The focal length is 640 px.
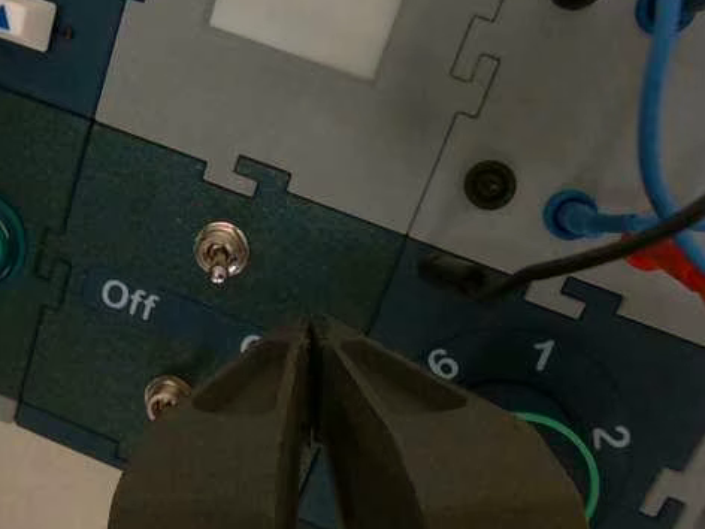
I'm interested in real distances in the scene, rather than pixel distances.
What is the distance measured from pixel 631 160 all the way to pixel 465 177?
44 millimetres

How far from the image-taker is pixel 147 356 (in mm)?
204

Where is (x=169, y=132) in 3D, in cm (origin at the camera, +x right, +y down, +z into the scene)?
(-5.6, -4.0, 18.5)

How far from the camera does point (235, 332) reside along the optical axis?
0.200 metres

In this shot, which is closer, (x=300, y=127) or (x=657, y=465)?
(x=300, y=127)

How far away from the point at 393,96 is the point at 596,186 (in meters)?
0.062

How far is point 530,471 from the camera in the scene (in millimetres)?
76

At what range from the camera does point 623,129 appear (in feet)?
0.594

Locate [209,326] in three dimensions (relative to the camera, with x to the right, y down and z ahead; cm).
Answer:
(-4.6, 2.0, 20.0)

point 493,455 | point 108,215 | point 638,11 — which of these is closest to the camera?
point 493,455

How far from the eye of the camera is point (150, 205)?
191 mm

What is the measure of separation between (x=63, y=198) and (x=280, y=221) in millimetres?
70

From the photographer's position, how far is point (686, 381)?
19.9cm

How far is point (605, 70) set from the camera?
0.177m

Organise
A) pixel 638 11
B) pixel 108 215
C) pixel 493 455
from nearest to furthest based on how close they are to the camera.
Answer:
pixel 493 455, pixel 638 11, pixel 108 215

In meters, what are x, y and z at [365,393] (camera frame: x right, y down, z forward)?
(0.001, 0.019, 0.095)

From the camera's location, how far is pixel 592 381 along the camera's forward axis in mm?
200

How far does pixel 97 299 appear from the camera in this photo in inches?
7.86

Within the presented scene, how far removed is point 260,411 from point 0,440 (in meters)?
0.279

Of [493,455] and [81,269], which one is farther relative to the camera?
[81,269]

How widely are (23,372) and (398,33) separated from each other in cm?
16.4

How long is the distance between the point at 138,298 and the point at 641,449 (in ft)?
0.527
